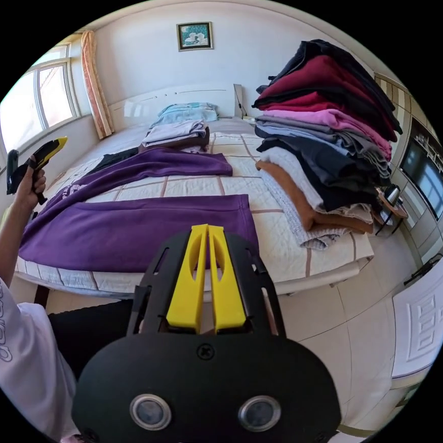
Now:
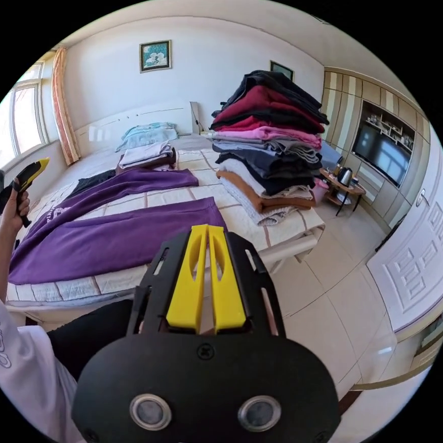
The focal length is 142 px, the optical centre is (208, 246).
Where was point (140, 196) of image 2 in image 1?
[160, 180]
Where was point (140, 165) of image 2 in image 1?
[166, 144]
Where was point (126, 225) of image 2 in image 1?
[133, 217]
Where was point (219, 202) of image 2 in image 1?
[254, 203]
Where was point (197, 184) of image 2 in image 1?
[230, 174]
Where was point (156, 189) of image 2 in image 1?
[179, 173]
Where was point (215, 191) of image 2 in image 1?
[252, 186]
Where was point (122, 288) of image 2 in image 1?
[120, 291]
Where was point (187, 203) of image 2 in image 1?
[212, 199]
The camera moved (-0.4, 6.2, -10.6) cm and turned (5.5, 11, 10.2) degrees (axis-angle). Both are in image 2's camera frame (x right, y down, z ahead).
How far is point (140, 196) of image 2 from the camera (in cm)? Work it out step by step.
In image 1: (160, 180)
Lens distortion: too large to triangulate
Depth ≈ 53.2 cm
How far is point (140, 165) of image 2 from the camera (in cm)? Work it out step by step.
In image 1: (166, 144)
Lens distortion: too large to triangulate
Depth ≈ 57.5 cm
